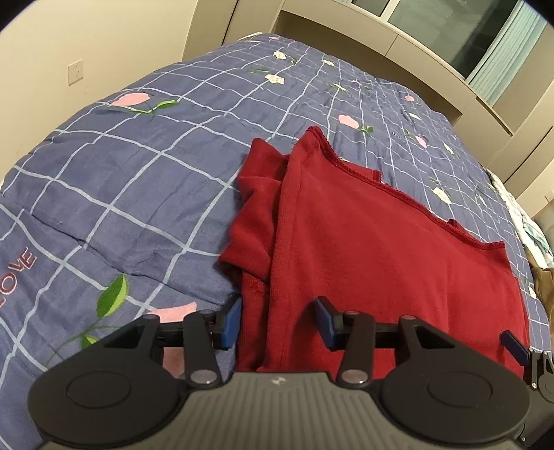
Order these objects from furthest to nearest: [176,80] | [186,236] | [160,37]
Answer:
[160,37] → [176,80] → [186,236]

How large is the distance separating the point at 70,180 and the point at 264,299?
7.26 inches

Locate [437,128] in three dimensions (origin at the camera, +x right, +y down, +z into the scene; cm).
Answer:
(60.4, -43.2, 78.7)

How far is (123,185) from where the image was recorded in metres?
0.175

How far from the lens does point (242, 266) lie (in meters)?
0.163

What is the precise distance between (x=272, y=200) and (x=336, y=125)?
0.280 m

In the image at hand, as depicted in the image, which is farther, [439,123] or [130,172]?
[439,123]

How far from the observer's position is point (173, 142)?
0.731 feet

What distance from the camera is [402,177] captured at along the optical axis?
0.382 m

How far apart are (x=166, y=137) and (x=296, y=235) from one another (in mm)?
164

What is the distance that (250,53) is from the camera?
0.519m

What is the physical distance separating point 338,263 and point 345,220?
0.143 ft

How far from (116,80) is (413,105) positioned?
54.94 inches

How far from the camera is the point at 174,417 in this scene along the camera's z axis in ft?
0.146

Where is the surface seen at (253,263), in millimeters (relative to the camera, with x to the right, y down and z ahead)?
(-17, 14, 163)

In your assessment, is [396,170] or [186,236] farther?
[396,170]

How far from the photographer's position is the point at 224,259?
6.52 inches

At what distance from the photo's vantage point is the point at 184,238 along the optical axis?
0.175 metres

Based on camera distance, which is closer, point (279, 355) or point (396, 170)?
point (279, 355)

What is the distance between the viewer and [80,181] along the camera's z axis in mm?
159

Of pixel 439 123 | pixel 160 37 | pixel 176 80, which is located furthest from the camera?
pixel 160 37

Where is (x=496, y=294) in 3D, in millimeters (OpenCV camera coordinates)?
(314, 78, 270)

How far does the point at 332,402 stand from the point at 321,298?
0.328 feet
